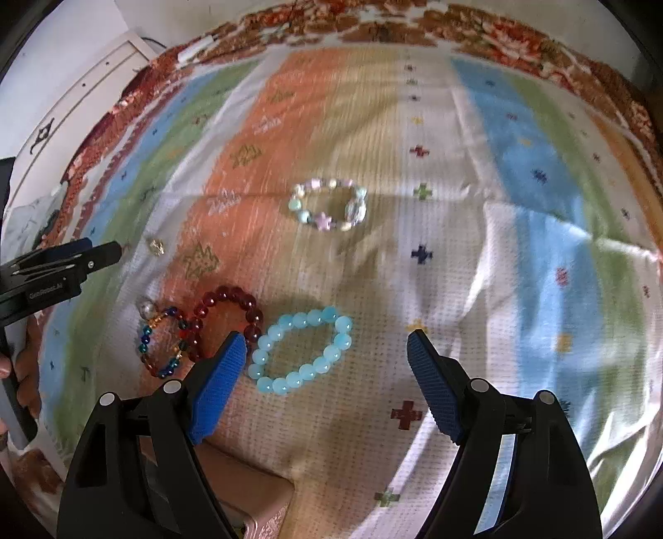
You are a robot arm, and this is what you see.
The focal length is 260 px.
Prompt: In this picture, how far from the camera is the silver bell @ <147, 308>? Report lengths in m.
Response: about 0.201m

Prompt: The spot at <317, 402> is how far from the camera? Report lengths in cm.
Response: about 15.5cm

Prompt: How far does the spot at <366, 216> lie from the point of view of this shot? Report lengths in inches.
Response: about 7.9in

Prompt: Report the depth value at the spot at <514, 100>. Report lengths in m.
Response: about 0.252m

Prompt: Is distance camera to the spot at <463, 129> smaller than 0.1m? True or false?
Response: false

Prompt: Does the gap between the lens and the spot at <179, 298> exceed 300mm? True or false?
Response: false

